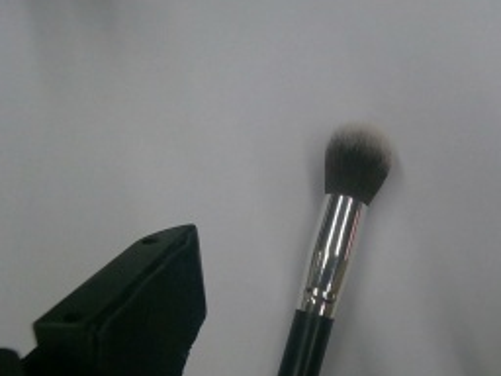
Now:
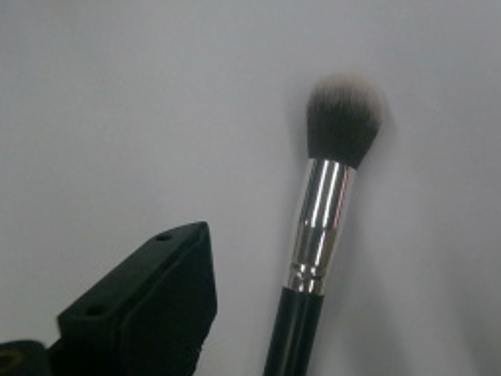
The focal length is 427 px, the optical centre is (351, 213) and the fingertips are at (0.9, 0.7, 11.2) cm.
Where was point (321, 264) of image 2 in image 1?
[333, 289]
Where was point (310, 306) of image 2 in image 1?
[320, 328]
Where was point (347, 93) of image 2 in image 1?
[363, 137]
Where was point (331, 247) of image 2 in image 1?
[342, 275]
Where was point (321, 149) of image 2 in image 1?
[338, 186]
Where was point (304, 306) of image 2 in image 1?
[315, 328]
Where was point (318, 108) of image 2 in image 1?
[336, 150]
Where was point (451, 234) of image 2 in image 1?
[451, 270]
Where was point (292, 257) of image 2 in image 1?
[306, 282]
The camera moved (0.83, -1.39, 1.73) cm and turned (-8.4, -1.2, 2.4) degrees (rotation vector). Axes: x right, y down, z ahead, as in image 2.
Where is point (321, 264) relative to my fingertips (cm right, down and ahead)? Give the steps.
In image 1: (333, 289)
Lens distortion: small
Corrected for the turn = (333, 289) rotated by (8.4, 1.2, -2.4) degrees = (344, 226)
Shift in y = 226 - 264 = -38 px
Pixels from centre = 226 - 213 = 13 px
Depth = (focal length · move down - pixels from centre · move ahead) / shift = (427 · (-1.39) - 13 · 1.73) / (-38) = (-593.53 - 22.49) / (-38) = -616.02 / (-38) = 16.2 cm
Right of the camera = (x - centre x) · depth / focal length = (321 - 351) · 16.2 / 427 = -1.1 cm
Down from the camera = (y - centre y) · depth / focal length = (264 - 213) · 16.2 / 427 = 1.9 cm
Offset = (right, down, depth) - fingertips = (-1.1, 1.9, 16.2) - (0.9, 0.7, 11.2) = (-2.0, 1.2, 5.0) cm
Would the fingertips close on that exact spot? no
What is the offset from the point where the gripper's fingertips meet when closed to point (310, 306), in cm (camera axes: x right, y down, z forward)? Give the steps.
In image 1: (320, 328)
Lens distortion: small
Corrected for the turn = (320, 328) rotated by (8.4, 1.2, -2.4) degrees = (333, 264)
Shift in y = 264 - 306 = -42 px
Pixels from centre = 264 - 213 = 51 px
Depth = (focal length · move down - pixels from centre · move ahead) / shift = (427 · (-1.39) - 51 · 1.73) / (-42) = (-593.53 - 88.23) / (-42) = -681.76 / (-42) = 16.2 cm
Right of the camera = (x - centre x) · depth / focal length = (310 - 351) · 16.2 / 427 = -1.6 cm
Down from the camera = (y - centre y) · depth / focal length = (306 - 213) · 16.2 / 427 = 3.5 cm
Offset = (right, down, depth) - fingertips = (-1.6, 3.5, 16.2) - (0.9, 0.7, 11.2) = (-2.5, 2.8, 5.0) cm
Would the fingertips close on that exact spot? no
